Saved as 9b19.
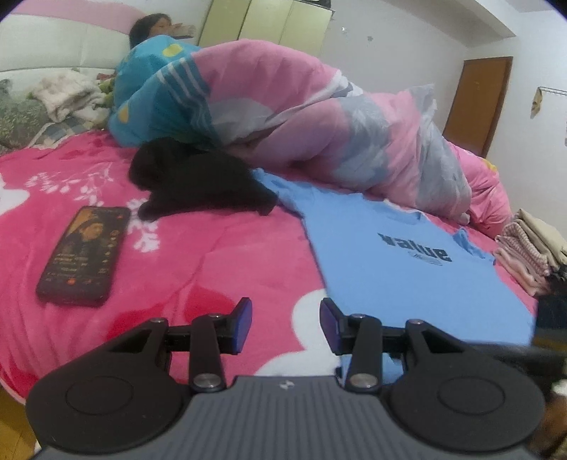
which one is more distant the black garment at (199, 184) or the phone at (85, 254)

Farther: the black garment

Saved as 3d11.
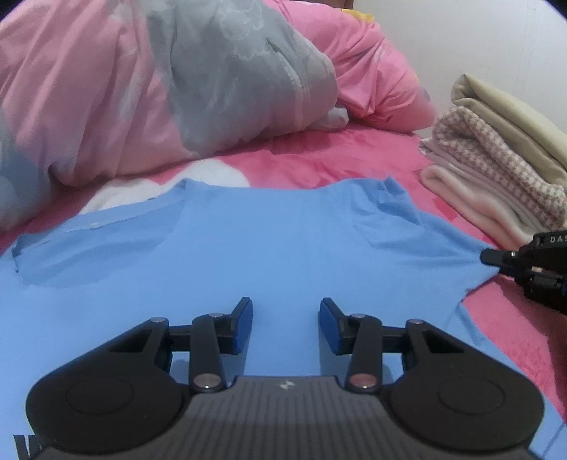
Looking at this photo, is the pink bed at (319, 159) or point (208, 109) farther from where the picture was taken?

That would be the pink bed at (319, 159).

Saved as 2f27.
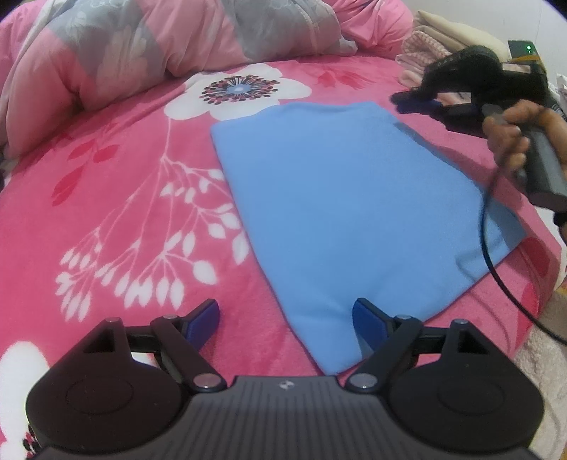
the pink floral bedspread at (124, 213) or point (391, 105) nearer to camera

That's the pink floral bedspread at (124, 213).

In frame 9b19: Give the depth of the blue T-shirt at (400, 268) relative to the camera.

37.2 centimetres, roughly.

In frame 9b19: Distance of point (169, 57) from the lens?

About 48.6 centimetres from the camera.

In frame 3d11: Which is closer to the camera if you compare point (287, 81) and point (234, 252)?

The nearer one is point (234, 252).

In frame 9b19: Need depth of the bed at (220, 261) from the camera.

It's roughly 26.1 centimetres from the lens.

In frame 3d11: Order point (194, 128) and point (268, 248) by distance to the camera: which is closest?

The nearer one is point (268, 248).

